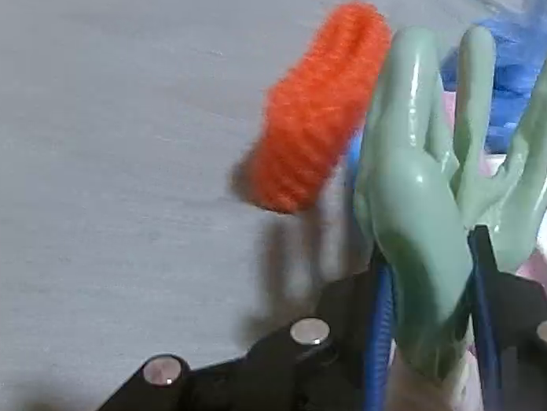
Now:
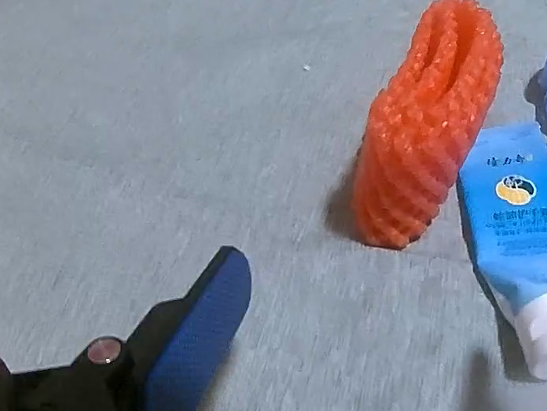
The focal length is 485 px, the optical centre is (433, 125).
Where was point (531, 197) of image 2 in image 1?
hidden
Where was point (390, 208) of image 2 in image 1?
[280, 177]
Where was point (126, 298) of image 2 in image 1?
[51, 246]
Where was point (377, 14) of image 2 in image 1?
[297, 9]
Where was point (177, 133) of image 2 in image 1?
[111, 103]
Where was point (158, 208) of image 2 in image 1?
[90, 166]
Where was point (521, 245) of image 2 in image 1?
hidden
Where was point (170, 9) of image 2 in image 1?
out of view
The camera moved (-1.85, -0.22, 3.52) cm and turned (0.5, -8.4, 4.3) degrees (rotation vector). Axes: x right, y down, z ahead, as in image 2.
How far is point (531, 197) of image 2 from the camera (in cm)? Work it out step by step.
In image 1: hidden, so can't triangulate
Estimated depth: about 21.3 cm
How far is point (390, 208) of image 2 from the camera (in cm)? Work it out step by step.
In image 1: (280, 177)
Lens distortion: too large to triangulate
Estimated depth: about 17.5 cm
